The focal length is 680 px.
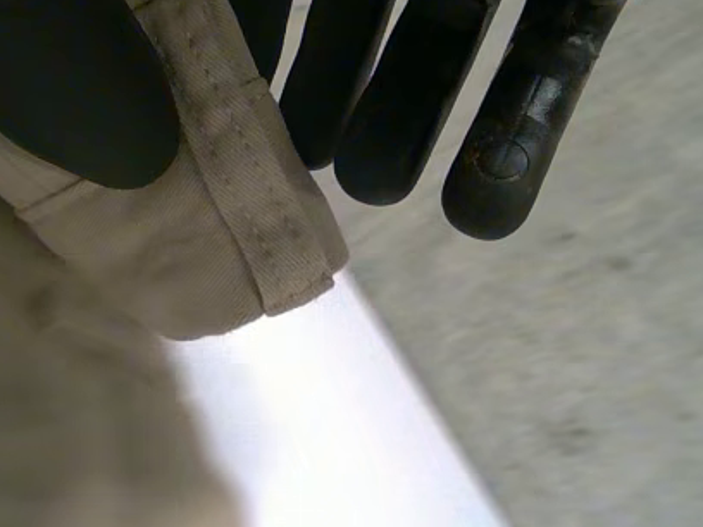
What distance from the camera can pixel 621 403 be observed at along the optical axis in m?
0.476

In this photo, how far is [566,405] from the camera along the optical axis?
488 mm

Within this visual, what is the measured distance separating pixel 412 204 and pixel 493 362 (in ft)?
0.445

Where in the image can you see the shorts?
(254, 193)

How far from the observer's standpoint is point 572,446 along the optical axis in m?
0.483

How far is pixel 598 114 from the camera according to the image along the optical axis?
1.652ft

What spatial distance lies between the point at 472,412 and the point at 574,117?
8.94 inches

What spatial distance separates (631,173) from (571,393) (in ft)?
0.521

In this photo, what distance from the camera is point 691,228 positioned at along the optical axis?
0.473 meters

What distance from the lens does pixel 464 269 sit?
52.5 cm

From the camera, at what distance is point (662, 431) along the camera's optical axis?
1.525 feet

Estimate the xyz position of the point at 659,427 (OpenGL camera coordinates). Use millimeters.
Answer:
(197, -105, -466)

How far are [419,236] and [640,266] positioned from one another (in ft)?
0.510

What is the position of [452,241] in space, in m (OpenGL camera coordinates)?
(0.076, 0.017, -0.532)

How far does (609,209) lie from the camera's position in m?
0.494
